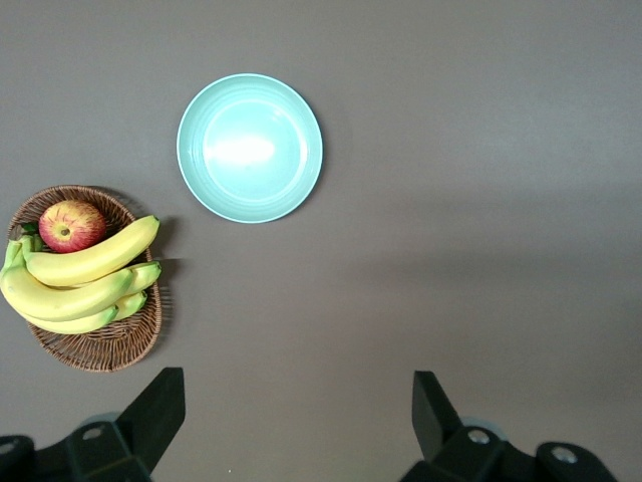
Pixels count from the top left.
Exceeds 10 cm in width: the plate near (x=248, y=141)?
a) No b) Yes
b
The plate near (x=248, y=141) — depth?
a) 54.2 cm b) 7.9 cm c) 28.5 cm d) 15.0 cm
a
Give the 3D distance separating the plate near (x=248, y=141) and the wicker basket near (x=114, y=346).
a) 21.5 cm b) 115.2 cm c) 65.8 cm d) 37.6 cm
d
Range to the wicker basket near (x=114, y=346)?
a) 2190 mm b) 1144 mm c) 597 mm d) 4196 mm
c
